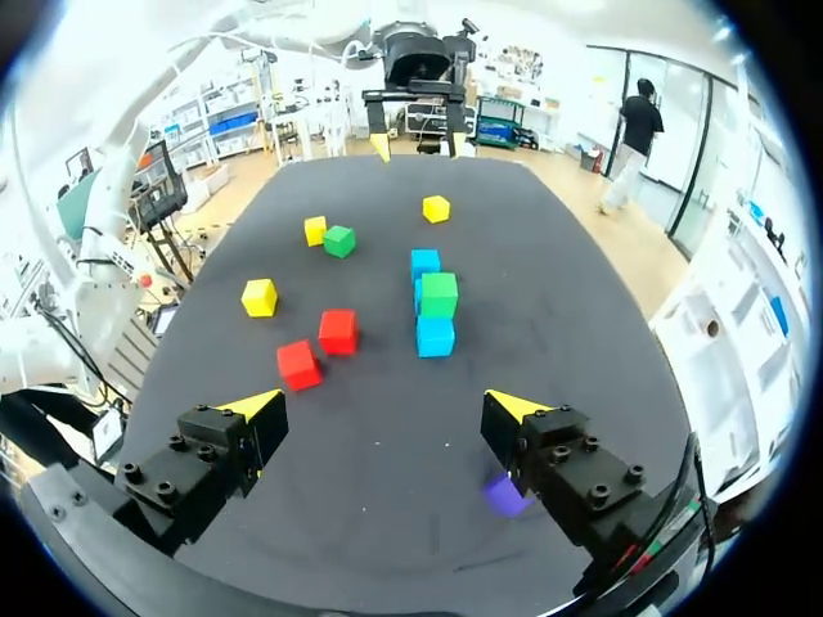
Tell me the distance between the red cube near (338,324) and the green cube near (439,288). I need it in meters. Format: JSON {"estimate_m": 0.096}
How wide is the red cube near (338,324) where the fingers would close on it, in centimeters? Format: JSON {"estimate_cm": 3.4}
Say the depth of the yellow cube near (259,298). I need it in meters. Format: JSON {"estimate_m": 0.269}
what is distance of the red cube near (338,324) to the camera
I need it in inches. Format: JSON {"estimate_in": 9.7}
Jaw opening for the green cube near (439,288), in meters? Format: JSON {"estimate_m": 0.032}
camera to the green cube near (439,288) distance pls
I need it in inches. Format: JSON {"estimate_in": 9.2}
